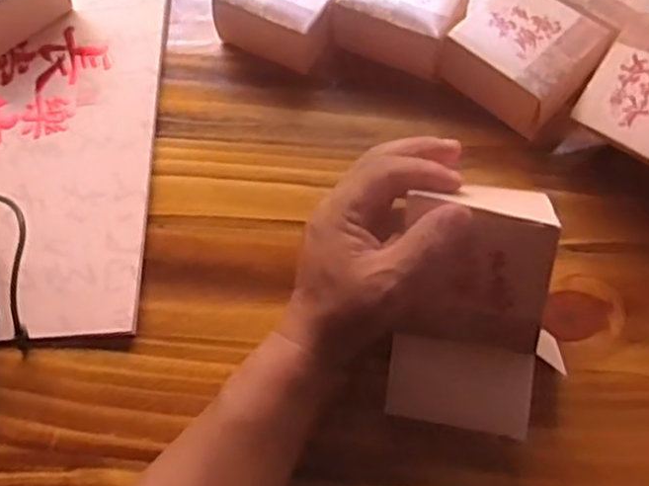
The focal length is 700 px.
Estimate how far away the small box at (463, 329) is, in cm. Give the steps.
Endpoints: (473, 185), (475, 433)
Physical size ≈ 14.8 cm
Size in pixels = √((475 − 473)² + (433 − 185)²) = 248 px
Distance from the camera = focal length × physical size ÷ size in pixels = 700 × 14.8 ÷ 248 = 41.8 cm
